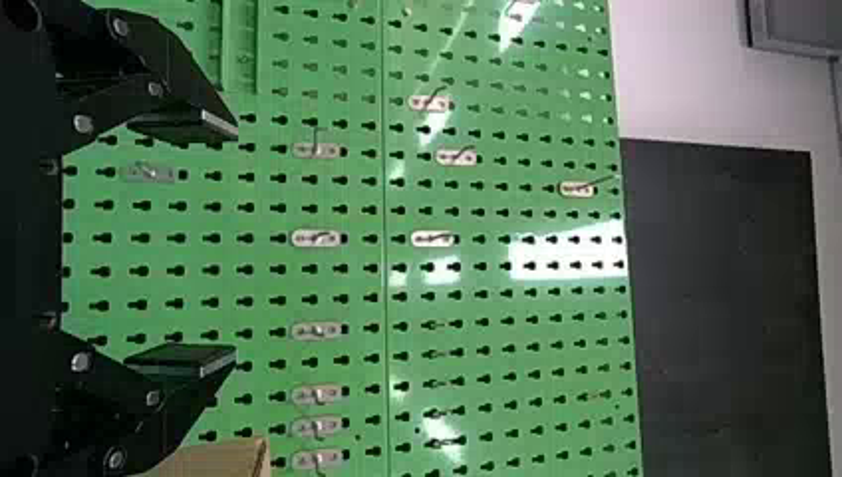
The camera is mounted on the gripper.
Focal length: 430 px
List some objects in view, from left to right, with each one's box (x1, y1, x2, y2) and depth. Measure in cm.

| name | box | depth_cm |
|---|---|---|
| green metal pegboard | [66, 0, 641, 477] | 83.0 |
| black panel | [622, 141, 830, 477] | 110.9 |

